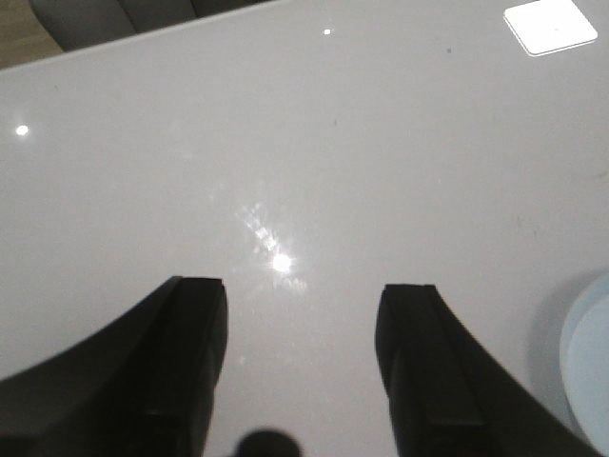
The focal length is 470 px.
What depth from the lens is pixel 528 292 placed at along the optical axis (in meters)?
0.38

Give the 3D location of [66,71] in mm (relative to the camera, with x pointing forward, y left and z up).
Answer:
(628, 319, 181)

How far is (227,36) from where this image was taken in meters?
0.62

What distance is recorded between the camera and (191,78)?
583 mm

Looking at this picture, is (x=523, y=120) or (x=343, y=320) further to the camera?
(x=523, y=120)

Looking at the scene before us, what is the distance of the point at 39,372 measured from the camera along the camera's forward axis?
0.07m

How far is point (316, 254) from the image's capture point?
425mm

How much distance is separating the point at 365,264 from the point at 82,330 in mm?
258

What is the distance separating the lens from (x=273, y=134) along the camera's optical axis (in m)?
0.51

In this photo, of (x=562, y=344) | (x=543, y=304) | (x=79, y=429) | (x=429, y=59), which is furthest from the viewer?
(x=429, y=59)

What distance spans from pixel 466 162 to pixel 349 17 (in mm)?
267

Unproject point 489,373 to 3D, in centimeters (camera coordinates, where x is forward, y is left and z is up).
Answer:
(8.2, -3.2, -2.9)

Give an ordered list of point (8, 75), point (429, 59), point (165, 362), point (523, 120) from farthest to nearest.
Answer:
1. point (8, 75)
2. point (429, 59)
3. point (523, 120)
4. point (165, 362)

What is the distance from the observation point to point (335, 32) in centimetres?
59.0

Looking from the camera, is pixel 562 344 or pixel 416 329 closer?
pixel 416 329

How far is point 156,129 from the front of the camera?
1.783 feet

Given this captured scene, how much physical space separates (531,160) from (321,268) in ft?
0.74

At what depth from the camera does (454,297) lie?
1.261ft

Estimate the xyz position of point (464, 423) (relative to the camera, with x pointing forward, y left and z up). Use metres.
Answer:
(0.071, -0.024, -0.033)

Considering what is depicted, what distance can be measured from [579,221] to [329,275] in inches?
8.65

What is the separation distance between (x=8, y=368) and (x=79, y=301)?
0.08 metres

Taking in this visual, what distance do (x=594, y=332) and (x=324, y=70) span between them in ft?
1.25

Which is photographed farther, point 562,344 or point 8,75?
point 8,75
